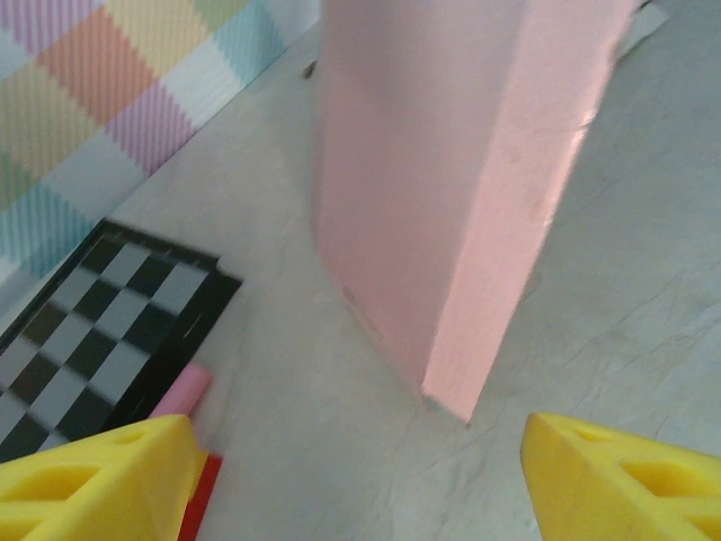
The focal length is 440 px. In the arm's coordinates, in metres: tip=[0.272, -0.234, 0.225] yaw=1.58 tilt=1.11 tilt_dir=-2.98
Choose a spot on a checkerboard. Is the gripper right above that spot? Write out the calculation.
Checkerboard: pixel (103, 327)
Going straight down, the gripper lands at: (466, 536)
Gap right in the picture: about -0.278 m
Gap up in the picture: about 0.162 m
Picture right, in the arm's axes = (cos(yaw), sin(yaw)) = (cos(1.58), sin(1.58)) = (-0.009, 1.000)
Picture up, in the arm's axes = (-sin(yaw), cos(yaw)) = (-1.000, -0.009)
Move = gap right * picture right + gap up * picture up = -0.278 * (-0.009, 1.000) + 0.162 * (-1.000, -0.009) = (-0.159, -0.279) m
Target = tip + move = (0.272, -0.234) + (-0.159, -0.279) = (0.113, -0.513) m
Distance to move = sqrt((-0.159)^2 + (-0.279)^2) = 0.321 m
Lined up (within 0.02 m)? 0.321 >= 0.02, so no
